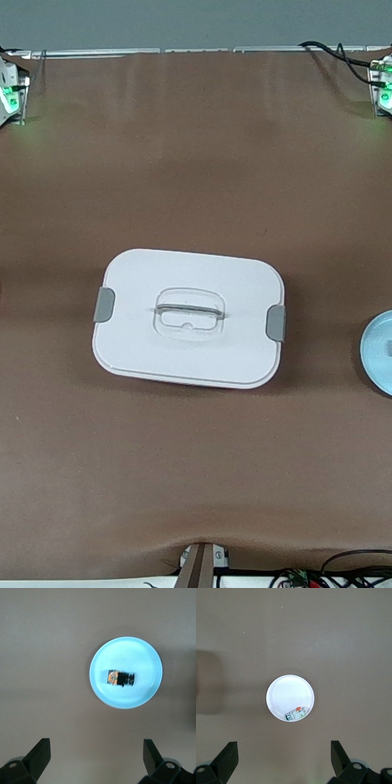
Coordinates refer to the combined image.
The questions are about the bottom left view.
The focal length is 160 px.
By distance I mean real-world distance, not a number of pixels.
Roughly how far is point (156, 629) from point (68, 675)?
256mm

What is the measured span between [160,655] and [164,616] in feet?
0.308

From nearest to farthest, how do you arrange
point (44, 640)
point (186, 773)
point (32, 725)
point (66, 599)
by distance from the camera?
1. point (186, 773)
2. point (66, 599)
3. point (44, 640)
4. point (32, 725)

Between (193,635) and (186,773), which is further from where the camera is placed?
(193,635)

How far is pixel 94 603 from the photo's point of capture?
38.2 centimetres

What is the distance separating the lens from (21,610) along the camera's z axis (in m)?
0.396

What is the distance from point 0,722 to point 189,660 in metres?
0.558

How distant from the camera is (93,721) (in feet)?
1.509

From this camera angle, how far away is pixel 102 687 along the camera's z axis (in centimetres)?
42.5

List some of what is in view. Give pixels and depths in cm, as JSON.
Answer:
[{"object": "orange switch", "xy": [120, 677], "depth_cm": 39.0}, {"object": "blue plate", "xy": [142, 657], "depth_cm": 40.0}]

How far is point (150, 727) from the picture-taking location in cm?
45.5

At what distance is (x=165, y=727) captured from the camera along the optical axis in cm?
45.3

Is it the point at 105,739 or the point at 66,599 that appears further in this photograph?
the point at 105,739

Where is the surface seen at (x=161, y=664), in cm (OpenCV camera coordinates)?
(15.9, -5.5, 39.1)

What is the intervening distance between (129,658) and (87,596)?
18.0cm

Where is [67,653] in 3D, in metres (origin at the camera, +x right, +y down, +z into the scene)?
(-0.077, -0.085, 0.415)

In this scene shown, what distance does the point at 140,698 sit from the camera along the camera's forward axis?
0.424m

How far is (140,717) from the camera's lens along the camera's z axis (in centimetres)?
44.9
